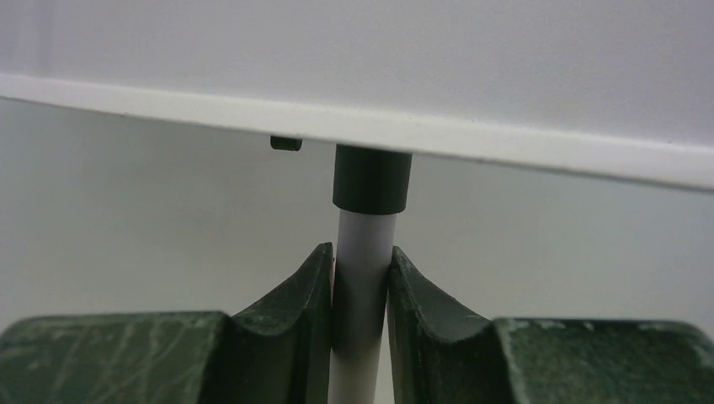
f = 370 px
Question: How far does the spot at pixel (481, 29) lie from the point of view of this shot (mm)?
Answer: 91

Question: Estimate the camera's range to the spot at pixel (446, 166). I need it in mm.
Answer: 303

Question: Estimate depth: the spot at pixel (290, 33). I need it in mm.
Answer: 100

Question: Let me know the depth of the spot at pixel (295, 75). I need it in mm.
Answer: 99

